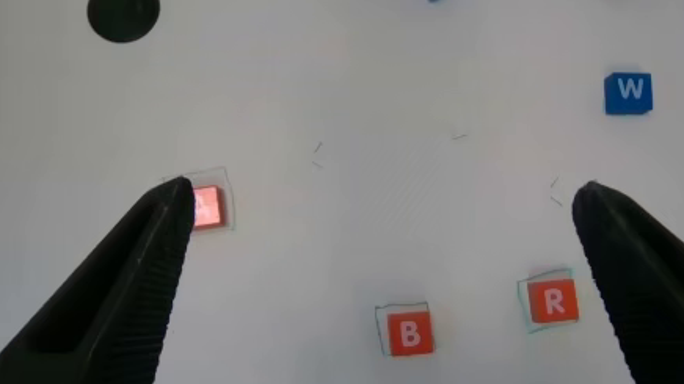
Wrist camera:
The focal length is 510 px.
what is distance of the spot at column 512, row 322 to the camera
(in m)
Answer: 0.375m
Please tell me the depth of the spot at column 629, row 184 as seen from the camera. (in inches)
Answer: 15.5in
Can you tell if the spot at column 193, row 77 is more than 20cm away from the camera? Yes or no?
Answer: Yes
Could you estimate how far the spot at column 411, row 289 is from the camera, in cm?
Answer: 37.9cm
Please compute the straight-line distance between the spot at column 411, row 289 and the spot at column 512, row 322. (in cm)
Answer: 7.9cm
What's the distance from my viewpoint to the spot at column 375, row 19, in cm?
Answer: 41.4cm
